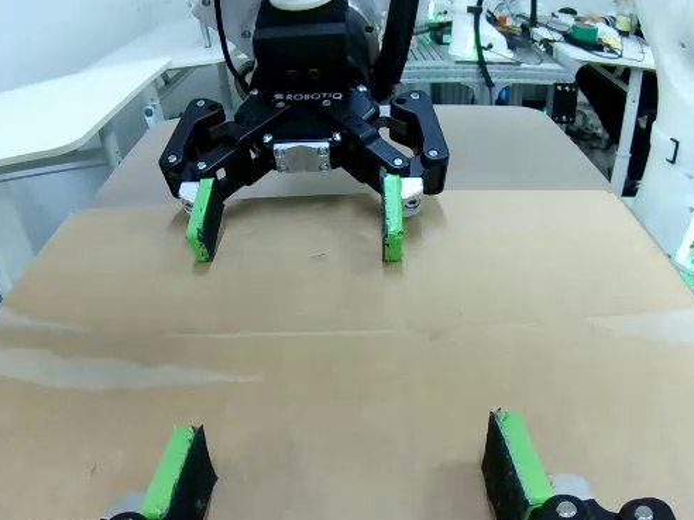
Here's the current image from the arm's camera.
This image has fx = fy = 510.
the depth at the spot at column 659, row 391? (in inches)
6.2 in
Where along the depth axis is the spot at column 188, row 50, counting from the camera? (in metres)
1.605 m
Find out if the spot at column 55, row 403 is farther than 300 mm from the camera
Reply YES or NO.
NO
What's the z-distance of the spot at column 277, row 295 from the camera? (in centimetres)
22.1 cm
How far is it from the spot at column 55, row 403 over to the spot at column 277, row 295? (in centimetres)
10.4 cm
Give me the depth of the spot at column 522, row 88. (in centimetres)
192.0 cm
